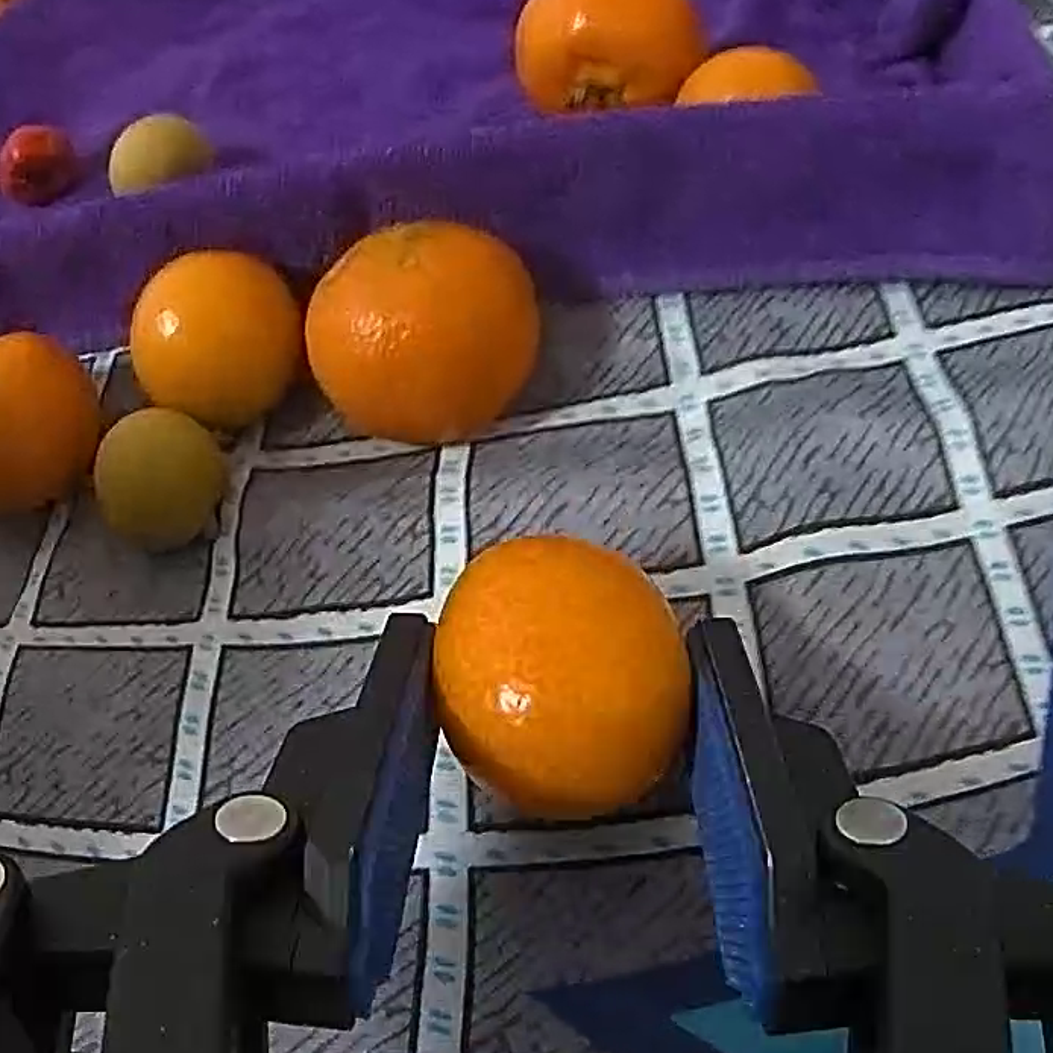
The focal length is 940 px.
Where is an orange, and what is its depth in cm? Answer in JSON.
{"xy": [563, 685], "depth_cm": 9.8}
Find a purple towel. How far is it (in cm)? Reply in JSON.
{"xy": [328, 34], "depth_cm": 28.4}
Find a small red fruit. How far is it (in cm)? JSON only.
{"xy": [32, 170], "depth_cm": 23.7}
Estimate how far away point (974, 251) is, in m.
0.161
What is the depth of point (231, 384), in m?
0.163
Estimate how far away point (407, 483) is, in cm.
16.0
